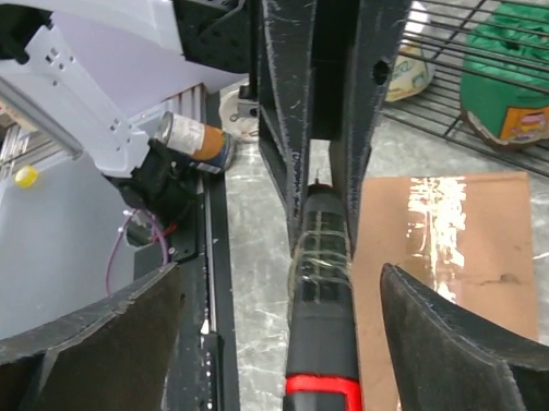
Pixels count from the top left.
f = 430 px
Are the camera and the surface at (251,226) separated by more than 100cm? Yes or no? No
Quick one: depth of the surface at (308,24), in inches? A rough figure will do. 7in
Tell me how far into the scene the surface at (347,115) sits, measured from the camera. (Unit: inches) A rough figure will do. 7in
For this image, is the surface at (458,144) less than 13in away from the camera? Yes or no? No
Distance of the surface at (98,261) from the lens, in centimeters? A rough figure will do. 73cm
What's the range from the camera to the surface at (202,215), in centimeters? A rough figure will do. 68cm
